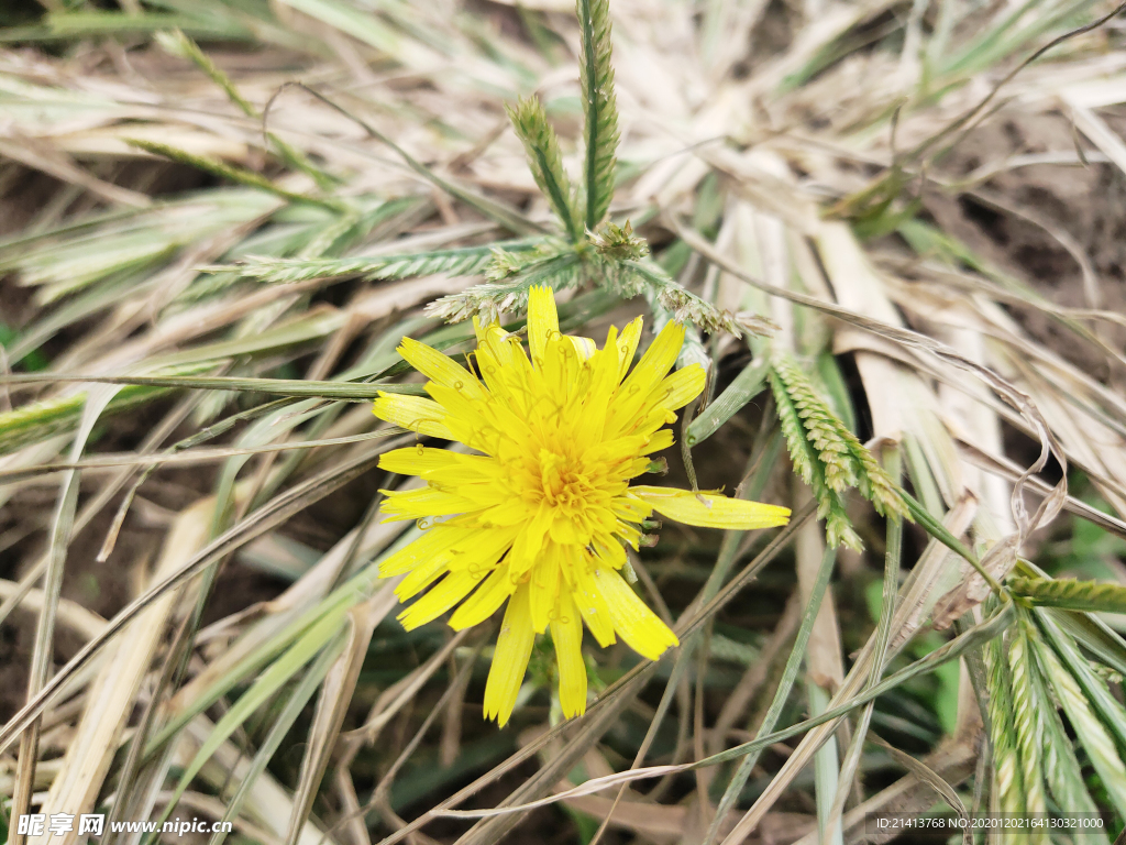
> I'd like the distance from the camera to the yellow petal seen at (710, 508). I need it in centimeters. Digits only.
6.6
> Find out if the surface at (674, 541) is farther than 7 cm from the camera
Yes.
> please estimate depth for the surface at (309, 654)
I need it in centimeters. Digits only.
8.0
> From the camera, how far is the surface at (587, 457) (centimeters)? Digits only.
6.7
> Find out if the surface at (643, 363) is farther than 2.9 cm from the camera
Yes.
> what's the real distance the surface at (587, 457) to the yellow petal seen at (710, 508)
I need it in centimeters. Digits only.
1.2
